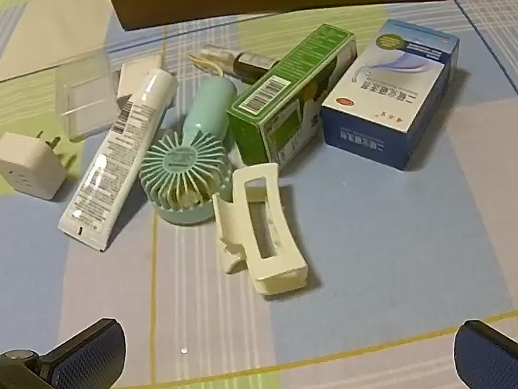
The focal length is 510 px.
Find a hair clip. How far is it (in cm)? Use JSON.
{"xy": [264, 235], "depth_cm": 32.0}
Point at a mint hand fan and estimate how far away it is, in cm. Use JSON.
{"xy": [183, 167], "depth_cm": 33.6}
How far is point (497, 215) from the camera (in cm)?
32.3
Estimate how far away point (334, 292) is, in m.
0.308
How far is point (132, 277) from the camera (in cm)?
33.1
